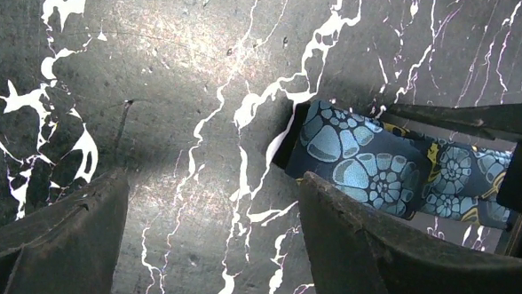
Teleop check — nudging the hand 4.5 cm forward, would it still be short of the fabric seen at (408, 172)?
Answer: No.
Sideways, where's the fabric compared to the fingertips?
Answer: Right by 10.5 cm.
